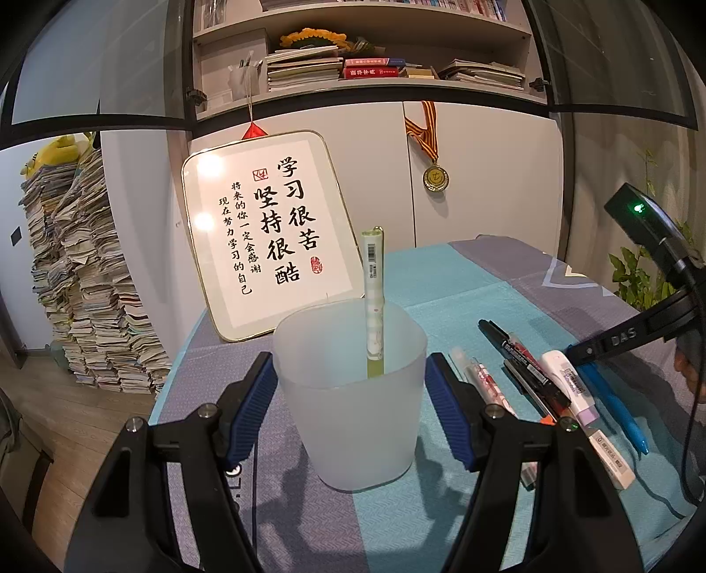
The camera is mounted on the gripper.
Does point column 239, row 370 lie farther from the camera than point column 370, row 88?

nope

Quick one: depth of point column 552, row 447 in centimetres?

5.6 cm

What is the depth value of point column 217, row 158 in centimetres?

27.8 cm

Range to point column 407, row 184 in centimetres?

60.4 cm

what's the real distance point column 217, row 158 to point column 553, row 143
Use centimetres.

87.5 cm

Is it more than 40 cm from the camera to point column 441, row 169?

yep

Check: point column 553, row 143 nearer than 40 cm to camera?

nope

